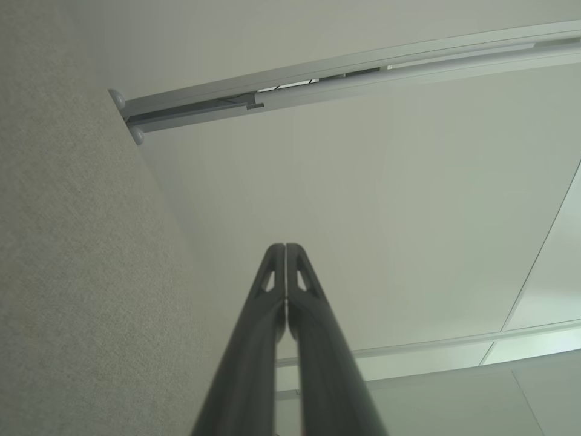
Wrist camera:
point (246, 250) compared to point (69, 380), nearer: Point (69, 380).
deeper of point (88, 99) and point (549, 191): Point (549, 191).
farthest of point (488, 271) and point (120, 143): Point (488, 271).
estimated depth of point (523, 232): 33 in.
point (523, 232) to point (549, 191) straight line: 5 in.
